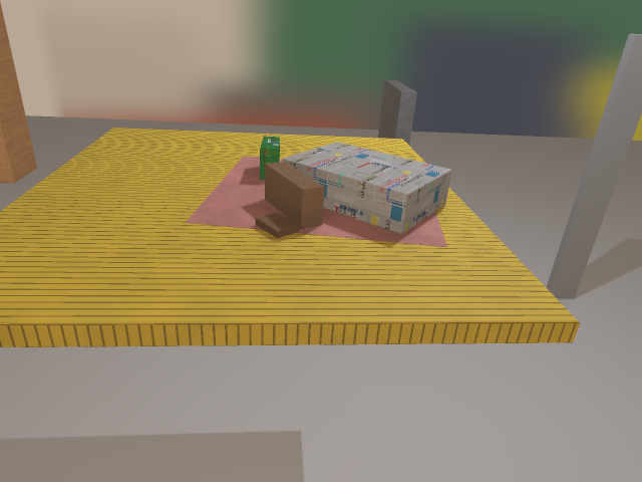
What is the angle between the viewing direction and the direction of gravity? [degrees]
64

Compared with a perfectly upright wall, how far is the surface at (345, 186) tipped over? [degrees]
0

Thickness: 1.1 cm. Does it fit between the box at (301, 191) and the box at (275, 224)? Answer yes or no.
no

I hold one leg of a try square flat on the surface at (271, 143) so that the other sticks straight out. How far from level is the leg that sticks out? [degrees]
90

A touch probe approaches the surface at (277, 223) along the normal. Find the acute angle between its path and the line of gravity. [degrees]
1

